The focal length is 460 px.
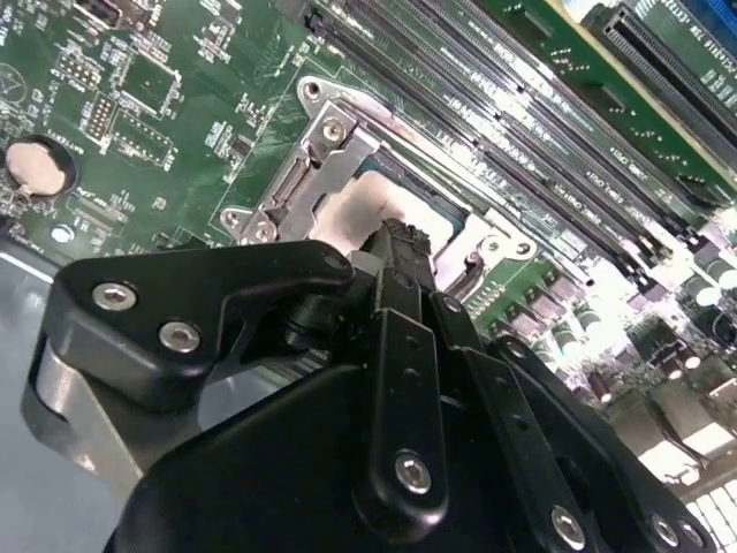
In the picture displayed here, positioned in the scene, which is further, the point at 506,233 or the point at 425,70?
the point at 506,233

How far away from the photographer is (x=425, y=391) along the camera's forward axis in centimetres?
8.0

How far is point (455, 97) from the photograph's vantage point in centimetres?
14.4

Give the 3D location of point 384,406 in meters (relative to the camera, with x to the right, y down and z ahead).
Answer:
(0.003, 0.021, 0.072)

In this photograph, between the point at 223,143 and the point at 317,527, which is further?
the point at 223,143

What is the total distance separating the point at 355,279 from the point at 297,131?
64mm

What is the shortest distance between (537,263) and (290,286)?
11.2 cm

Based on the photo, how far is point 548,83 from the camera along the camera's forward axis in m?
0.140

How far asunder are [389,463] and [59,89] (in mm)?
164

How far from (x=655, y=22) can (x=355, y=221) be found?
10.9 cm

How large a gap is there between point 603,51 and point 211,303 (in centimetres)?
10.6

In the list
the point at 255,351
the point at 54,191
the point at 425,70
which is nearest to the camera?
the point at 255,351

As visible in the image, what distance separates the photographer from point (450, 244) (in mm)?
164

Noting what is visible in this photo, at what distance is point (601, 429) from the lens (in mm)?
100

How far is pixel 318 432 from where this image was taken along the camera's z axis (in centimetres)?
7.0

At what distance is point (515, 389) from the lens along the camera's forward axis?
9.3 cm

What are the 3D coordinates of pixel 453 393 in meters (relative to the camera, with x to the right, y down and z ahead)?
(0.019, 0.025, 0.098)

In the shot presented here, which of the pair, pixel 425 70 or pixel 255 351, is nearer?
pixel 255 351

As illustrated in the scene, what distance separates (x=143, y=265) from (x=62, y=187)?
0.114 m

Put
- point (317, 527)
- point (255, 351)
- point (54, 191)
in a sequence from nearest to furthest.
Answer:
1. point (317, 527)
2. point (255, 351)
3. point (54, 191)

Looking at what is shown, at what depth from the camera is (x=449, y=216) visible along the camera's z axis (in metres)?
0.160

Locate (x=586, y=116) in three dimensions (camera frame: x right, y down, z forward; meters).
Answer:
(0.070, -0.050, 0.144)

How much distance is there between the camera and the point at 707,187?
136 mm
